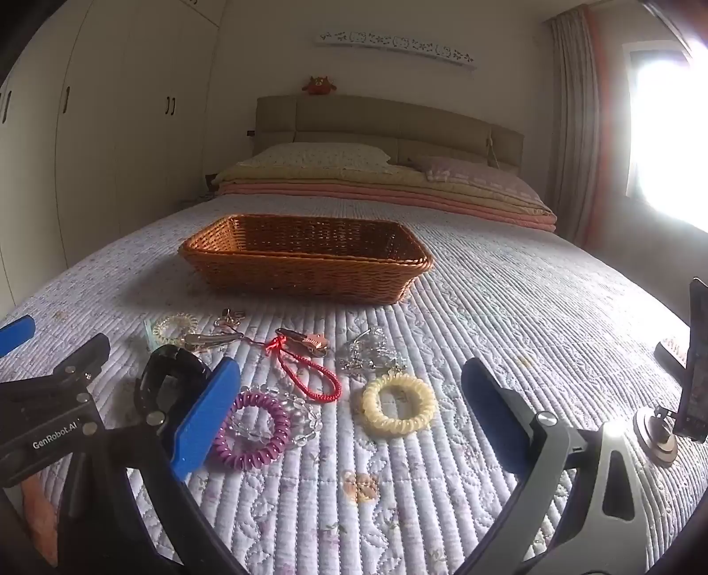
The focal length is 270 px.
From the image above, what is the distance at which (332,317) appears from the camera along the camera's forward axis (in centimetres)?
28.7

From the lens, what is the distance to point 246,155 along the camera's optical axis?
5.756ft

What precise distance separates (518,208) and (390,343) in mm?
1300

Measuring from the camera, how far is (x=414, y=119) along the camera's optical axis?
4.959 feet

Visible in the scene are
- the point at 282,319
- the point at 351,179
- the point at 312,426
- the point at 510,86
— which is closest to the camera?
the point at 312,426

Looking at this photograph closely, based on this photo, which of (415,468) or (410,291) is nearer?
(415,468)

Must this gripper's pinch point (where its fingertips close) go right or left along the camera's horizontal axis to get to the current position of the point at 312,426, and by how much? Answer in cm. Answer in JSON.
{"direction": "left", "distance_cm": 2.8}

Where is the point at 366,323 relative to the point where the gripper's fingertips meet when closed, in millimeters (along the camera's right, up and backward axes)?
(13, -1, -153)

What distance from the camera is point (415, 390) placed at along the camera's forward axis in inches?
7.70

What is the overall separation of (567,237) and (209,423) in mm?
2219

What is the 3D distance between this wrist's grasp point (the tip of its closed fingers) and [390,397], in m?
0.085

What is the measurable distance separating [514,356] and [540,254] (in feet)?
2.038

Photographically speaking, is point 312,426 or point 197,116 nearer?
point 312,426

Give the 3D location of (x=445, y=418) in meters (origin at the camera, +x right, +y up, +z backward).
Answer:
(0.068, -0.096, -0.177)

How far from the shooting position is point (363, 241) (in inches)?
16.96

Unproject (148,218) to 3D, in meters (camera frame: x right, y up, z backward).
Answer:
(-1.239, 0.419, -1.276)

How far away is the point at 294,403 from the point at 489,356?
189 millimetres

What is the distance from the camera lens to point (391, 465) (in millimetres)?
141

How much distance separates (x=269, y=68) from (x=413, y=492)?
226.9 centimetres

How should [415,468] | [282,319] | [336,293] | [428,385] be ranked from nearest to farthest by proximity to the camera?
[415,468] < [428,385] < [282,319] < [336,293]

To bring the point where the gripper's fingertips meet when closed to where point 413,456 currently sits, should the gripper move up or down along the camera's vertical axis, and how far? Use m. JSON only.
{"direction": "down", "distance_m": 0.071}

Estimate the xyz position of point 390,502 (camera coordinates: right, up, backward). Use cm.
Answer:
(2.1, -12.1, -11.7)

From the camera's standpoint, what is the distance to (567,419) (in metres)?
0.161

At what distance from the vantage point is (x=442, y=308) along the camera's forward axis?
329 mm

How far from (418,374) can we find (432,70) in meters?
2.105

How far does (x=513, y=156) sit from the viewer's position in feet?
5.127

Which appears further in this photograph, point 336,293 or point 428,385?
point 336,293
